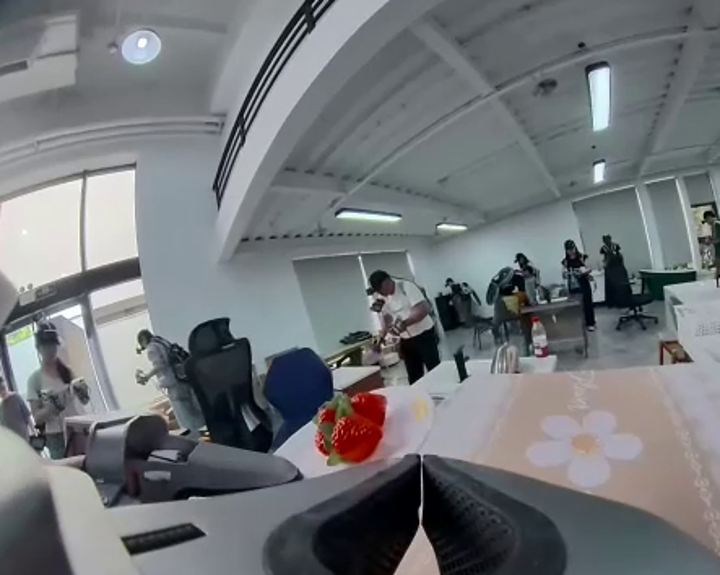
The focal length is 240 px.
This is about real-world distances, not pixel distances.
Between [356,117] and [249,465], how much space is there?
260.6 cm

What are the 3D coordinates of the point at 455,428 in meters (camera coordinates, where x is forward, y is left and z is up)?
(0.416, -0.186, -0.284)

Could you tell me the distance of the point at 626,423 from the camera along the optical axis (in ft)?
0.66

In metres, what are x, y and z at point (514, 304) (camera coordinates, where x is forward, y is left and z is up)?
(3.576, -2.558, -0.212)

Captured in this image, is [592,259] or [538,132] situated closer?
[538,132]

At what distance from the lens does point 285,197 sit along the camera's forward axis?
321.2 centimetres

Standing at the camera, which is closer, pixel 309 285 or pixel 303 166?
pixel 303 166

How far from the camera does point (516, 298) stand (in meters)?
3.59

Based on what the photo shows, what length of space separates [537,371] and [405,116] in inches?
96.43

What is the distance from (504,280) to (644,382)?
4.38 m

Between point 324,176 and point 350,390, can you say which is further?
point 324,176

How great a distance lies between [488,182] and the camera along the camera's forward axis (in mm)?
3832

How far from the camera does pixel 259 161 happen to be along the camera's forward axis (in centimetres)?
207.6

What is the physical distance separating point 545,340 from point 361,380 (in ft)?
4.41

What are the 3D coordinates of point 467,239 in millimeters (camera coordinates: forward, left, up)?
(5065, -2289, 1120)

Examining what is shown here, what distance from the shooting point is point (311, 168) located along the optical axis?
2780 mm

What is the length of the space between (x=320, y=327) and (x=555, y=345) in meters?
3.92

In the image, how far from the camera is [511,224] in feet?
15.02

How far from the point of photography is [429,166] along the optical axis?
10.575ft

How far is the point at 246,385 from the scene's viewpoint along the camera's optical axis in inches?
58.11

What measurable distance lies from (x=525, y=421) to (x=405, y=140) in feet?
9.54

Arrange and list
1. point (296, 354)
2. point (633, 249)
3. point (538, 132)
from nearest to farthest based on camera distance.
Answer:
point (296, 354) < point (538, 132) < point (633, 249)

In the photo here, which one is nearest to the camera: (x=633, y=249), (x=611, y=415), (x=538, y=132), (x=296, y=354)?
(x=611, y=415)
